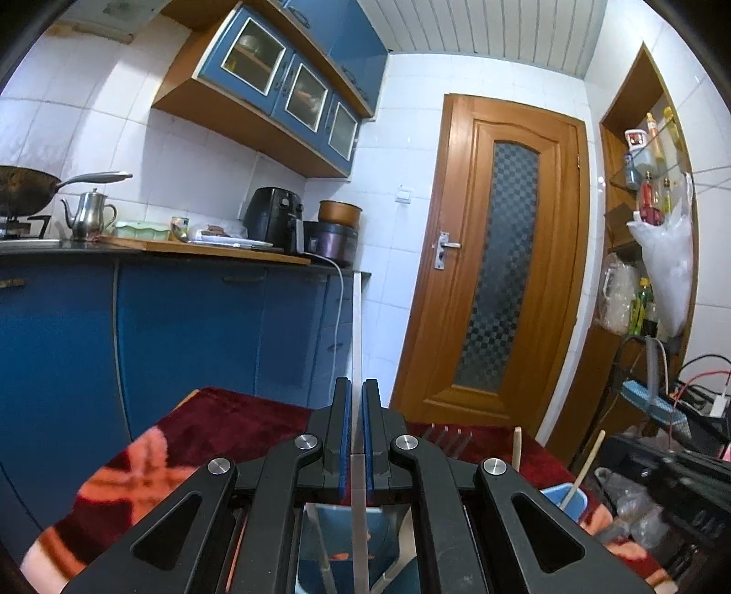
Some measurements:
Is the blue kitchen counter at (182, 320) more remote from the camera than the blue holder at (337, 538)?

yes

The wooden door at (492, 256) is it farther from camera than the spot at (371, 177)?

no

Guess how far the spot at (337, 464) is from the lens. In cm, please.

7.2 cm

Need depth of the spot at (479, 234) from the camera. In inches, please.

47.8 in

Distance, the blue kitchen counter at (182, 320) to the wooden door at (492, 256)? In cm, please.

126.4 cm

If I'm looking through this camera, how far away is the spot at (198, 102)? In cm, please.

64.7 cm

